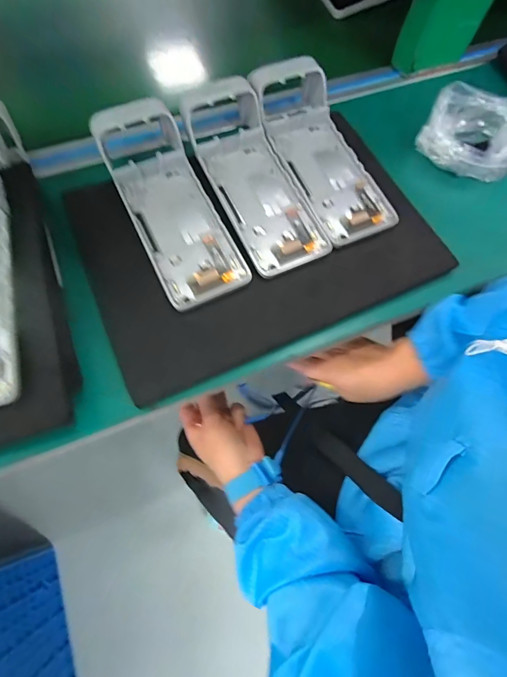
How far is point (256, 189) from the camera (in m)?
0.33
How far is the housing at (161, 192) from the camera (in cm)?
34.0
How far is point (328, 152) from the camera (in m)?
0.35
